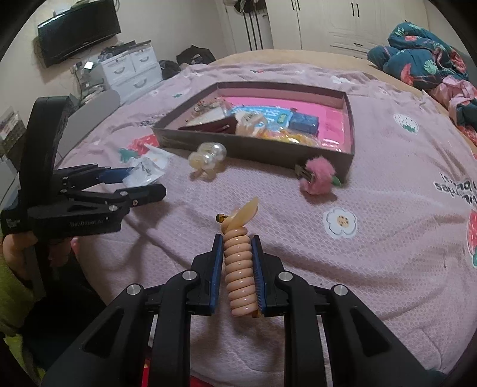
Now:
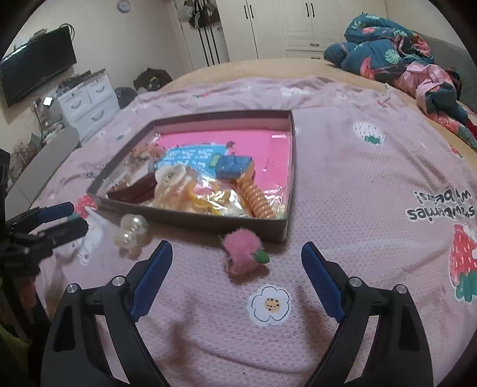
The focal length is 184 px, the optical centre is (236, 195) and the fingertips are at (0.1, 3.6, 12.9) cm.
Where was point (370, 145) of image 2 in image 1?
[407, 131]
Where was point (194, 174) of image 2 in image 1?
[266, 124]
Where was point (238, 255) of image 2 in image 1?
[320, 172]
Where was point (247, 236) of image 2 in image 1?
[326, 162]
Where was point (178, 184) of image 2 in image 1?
[258, 124]
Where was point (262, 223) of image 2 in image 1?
[336, 155]
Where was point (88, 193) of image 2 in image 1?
[154, 129]
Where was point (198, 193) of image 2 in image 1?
[273, 135]
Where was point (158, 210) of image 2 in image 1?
[243, 137]
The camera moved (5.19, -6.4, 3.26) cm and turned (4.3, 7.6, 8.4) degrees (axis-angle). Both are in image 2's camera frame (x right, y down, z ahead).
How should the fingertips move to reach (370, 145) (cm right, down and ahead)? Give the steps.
Match in image 1: (407, 131)
Lens distortion: too large to triangulate
Depth by eye: about 22.4 cm
Right of the camera: about 21.1 cm
Down from the camera: about -7.9 cm
From the fingertips = (right, down, depth) - fingertips = (21.1, -7.9, 22.4) - (0.1, 3.6, 12.9) = (21.0, -11.5, 9.5) cm
Is that point where the fingertips would close? no
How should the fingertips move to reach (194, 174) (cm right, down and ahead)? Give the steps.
Match in image 1: (266, 124)
Lens distortion: too large to triangulate
Depth by eye: about 23.4 cm
Right of the camera: about -5.6 cm
Down from the camera: about -2.7 cm
From the fingertips = (right, down, depth) - fingertips = (-5.6, -2.7, 23.4) - (0.1, 3.6, 12.9) = (-5.7, -6.3, 10.5) cm
Is that point where the fingertips would close? no
